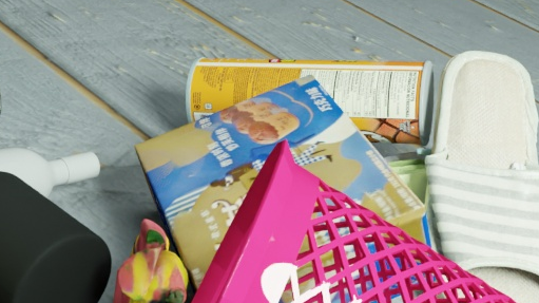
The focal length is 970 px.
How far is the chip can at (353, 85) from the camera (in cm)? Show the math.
Edges: (185, 90), (431, 104)
Actual span across the view ≈ 22.4 cm
Span in the image = √((431 − 185)² + (104 − 90)²) = 246 px
Distance from the camera = focal length × actual span ÷ span in the image = 970 × 22.4 ÷ 246 = 88.3 cm
